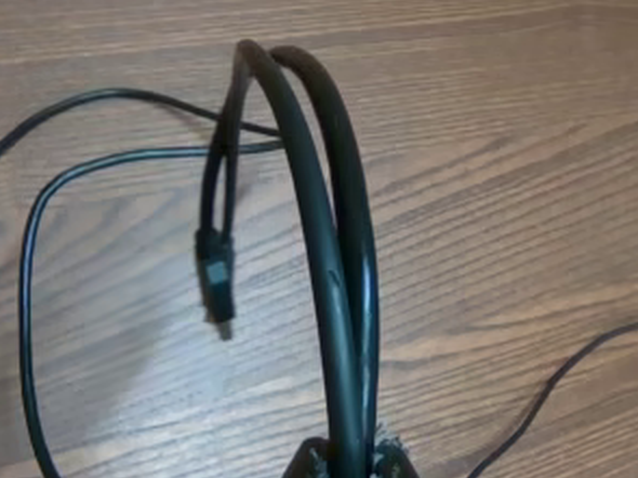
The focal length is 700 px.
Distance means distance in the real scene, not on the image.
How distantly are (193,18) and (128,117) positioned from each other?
82mm

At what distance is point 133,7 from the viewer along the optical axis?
0.43 meters

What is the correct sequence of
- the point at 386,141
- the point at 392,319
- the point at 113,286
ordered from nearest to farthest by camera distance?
the point at 113,286
the point at 392,319
the point at 386,141

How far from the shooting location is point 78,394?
36.3 centimetres

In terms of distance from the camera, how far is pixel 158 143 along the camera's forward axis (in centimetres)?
41.4

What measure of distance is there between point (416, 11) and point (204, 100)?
0.18m

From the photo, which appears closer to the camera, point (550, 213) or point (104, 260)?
point (104, 260)

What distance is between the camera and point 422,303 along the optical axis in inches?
17.20

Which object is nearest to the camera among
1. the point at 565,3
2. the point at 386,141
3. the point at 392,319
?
the point at 392,319

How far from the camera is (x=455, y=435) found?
41.9 centimetres

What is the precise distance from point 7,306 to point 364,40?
28.0 centimetres

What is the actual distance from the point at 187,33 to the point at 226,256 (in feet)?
0.48

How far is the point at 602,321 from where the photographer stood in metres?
0.48

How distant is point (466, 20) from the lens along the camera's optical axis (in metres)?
0.52

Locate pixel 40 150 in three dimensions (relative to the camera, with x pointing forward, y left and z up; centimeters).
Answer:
(39.2, 15.2, 4.9)

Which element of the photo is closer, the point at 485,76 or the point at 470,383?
the point at 470,383

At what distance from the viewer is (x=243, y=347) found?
39.5cm

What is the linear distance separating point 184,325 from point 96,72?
157 millimetres

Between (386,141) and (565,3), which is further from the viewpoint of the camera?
(565,3)

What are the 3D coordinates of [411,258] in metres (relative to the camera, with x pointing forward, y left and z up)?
(0.444, -0.059, -0.012)

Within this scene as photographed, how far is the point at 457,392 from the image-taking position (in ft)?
1.40

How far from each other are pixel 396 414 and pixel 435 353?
4.5 centimetres

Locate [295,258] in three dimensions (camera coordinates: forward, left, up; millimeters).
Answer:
(419, 13, -11)
